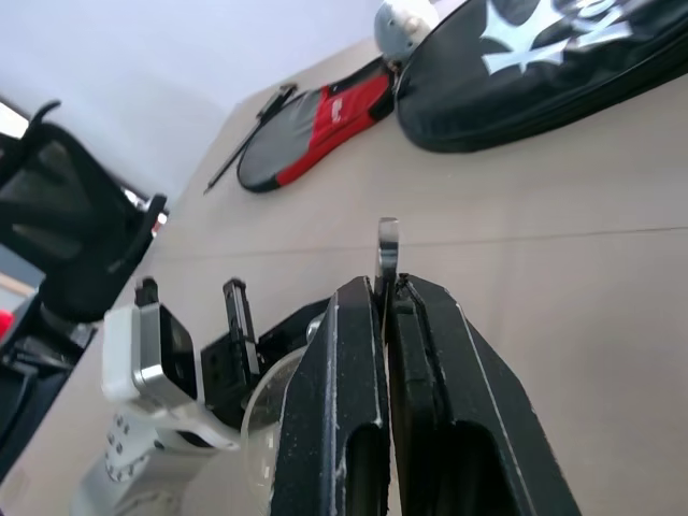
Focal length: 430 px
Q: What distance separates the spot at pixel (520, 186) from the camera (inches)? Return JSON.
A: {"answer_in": 11.9}
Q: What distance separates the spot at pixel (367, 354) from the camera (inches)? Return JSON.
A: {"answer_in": 2.5}
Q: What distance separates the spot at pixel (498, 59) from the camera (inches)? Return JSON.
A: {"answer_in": 13.5}
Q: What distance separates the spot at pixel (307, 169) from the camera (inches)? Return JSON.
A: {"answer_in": 20.1}
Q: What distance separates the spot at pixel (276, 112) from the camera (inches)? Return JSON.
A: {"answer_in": 25.8}
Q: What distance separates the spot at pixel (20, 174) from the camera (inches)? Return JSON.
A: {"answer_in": 38.3}
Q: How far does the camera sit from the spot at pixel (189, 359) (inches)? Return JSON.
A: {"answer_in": 8.8}
